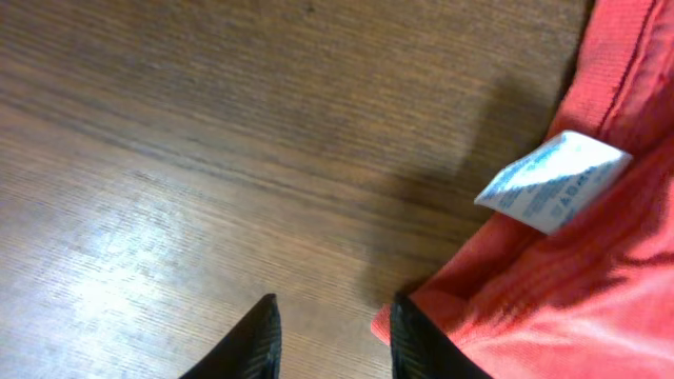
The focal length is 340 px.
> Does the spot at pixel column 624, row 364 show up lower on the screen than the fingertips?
yes
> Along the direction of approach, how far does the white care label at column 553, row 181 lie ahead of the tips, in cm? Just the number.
3.1
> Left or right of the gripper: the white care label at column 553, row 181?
right
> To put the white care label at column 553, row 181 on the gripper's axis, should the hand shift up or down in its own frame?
up
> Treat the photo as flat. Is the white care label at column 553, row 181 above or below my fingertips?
above
